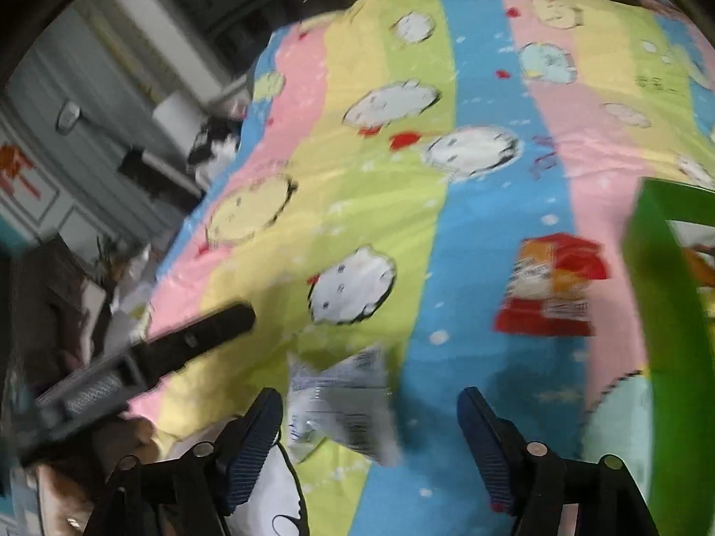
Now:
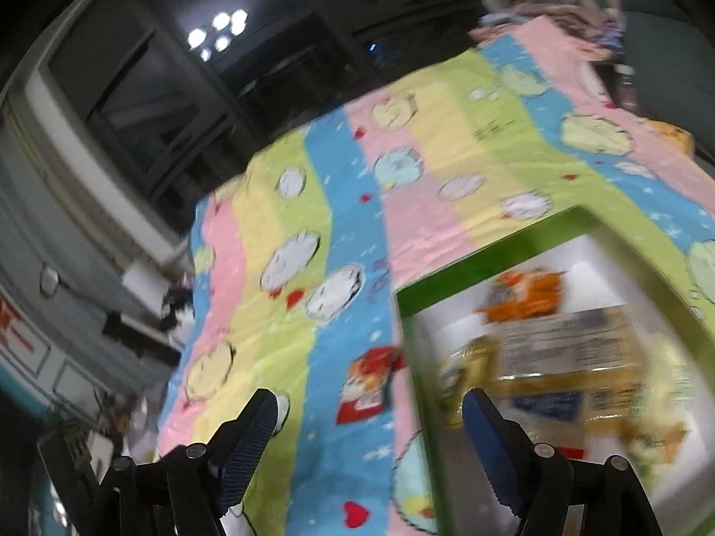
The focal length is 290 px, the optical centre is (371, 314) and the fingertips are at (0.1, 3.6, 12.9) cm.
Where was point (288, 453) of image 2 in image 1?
[389, 354]
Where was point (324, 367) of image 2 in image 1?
[468, 234]
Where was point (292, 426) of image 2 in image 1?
[399, 310]
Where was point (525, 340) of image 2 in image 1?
out of view
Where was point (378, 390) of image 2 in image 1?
[583, 298]
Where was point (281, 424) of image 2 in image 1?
[374, 304]
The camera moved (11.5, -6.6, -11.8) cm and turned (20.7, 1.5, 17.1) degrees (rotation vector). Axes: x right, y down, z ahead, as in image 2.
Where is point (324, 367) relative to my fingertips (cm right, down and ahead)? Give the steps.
Match in image 1: (468, 234)
Lens distortion: small
Corrected for the turn = (468, 234) rotated by (-20.7, -1.5, -17.1) degrees = (444, 317)
Disparity in x = 444 − 324 = 120 px
Pixels from centre = 444 − 371 = 73 px
Depth = (focal length × move right − pixels from centre × move ahead) / disparity = (290 × 11.5 − 73 × (-11.8)) / 120 = (3335 − (-861.4)) / 120 = 4196.4 / 120 = 35.0 cm
Right of the camera ≈ -5.8 cm
Down from the camera ≈ 6.6 cm
From the fingertips = (right, down, depth) − fingertips = (-5.8, 6.6, 35.0) − (0.1, 3.6, 12.9) = (-5.9, 3.0, 22.1) cm
If I closed now, would that point be between the fingertips? no
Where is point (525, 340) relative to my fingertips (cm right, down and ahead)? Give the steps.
Match in image 1: out of view, so can't triangulate
Depth by eye ≈ 17.5 cm
Right of the camera ≈ 10.4 cm
Down from the camera ≈ 1.8 cm
From the fingertips = (right, down, depth) − fingertips = (10.4, 1.8, 17.5) − (0.1, 3.6, 12.9) = (10.3, -1.8, 4.6) cm
If I closed now, would that point be between the fingertips? no
